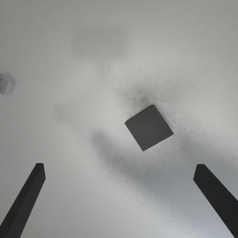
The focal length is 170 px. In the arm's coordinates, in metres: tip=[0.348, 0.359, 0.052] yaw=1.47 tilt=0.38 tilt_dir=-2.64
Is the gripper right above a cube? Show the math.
Cube: pixel (149, 128)
Where the gripper would land: (128, 139)
Gap right in the picture ≈ 0.020 m
Gap up in the picture ≈ 0.017 m
Picture right, in the arm's axes = (cos(yaw), sin(yaw)) = (cos(1.47), sin(1.47)) = (0.101, 0.995)
Picture up, in the arm's axes = (-sin(yaw), cos(yaw)) = (-0.995, 0.101)
Move = gap right × picture right + gap up × picture up = 0.020 × (0.101, 0.995) + 0.017 × (-0.995, 0.101) = (-0.015, 0.022) m
Target = tip + move = (0.348, 0.359) + (-0.015, 0.022) = (0.333, 0.381) m
Length of the move = √((-0.015)² + 0.022²) = 0.027 m
Lined up (within 0.02 m)? 0.027 ≥ 0.02, so no
